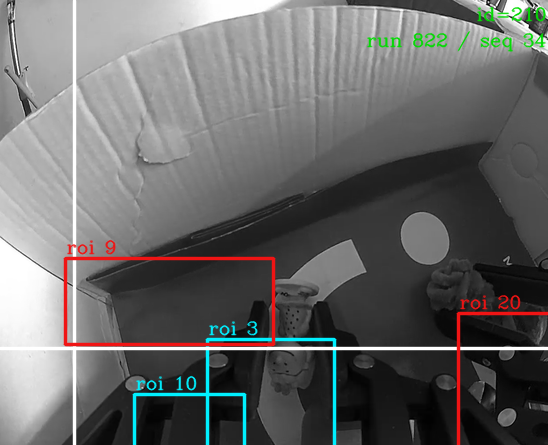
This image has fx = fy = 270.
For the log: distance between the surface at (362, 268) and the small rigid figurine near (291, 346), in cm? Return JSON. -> {"result_cm": 6.5}
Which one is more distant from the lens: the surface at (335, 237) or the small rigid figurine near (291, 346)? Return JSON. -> {"result": "surface at (335, 237)"}
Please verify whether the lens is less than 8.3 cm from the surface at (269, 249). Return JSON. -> {"result": false}
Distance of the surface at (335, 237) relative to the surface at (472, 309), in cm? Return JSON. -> {"result_cm": 8.9}
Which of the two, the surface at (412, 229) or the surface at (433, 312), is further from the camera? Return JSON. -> {"result": "surface at (412, 229)"}
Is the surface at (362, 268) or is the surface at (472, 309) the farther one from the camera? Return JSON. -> {"result": "surface at (362, 268)"}
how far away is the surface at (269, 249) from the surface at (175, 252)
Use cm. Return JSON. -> {"result_cm": 5.3}
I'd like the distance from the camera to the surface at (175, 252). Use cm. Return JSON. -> {"result_cm": 14.2}
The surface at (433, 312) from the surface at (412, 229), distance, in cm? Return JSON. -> {"result_cm": 5.3}
